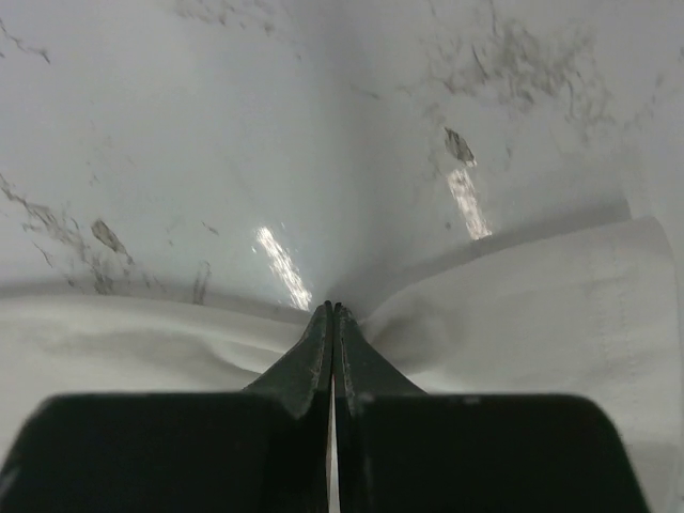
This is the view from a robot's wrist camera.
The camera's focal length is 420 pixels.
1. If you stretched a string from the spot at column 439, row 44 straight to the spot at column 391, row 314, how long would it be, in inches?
Roughly 3.5 inches.
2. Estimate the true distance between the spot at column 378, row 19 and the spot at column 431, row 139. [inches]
I'd say 1.5 inches.
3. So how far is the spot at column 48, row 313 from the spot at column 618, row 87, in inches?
Around 8.4 inches.
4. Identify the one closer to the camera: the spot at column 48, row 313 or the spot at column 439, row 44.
That would be the spot at column 439, row 44.
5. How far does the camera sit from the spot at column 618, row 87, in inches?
Its depth is about 4.8 inches.
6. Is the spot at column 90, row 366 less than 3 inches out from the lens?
no
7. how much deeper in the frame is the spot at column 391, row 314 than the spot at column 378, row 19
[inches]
by 1.0 inches
